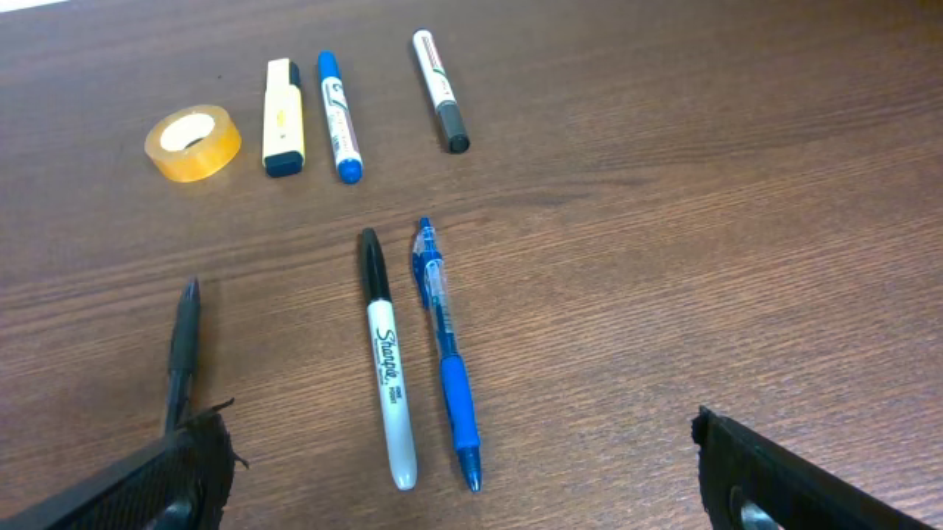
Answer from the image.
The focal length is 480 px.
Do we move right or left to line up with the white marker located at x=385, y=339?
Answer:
left
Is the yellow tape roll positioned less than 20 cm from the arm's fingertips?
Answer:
no
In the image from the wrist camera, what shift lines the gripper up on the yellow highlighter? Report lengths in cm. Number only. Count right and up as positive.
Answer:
(-12.3, 2.3)
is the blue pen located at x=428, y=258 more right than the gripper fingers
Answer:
no
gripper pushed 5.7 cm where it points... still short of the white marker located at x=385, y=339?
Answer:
yes
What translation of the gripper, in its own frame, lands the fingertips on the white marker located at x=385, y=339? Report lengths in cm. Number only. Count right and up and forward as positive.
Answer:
(-3.8, -5.3, 11.4)
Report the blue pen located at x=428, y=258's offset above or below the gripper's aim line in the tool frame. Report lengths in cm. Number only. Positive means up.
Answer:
-3.1
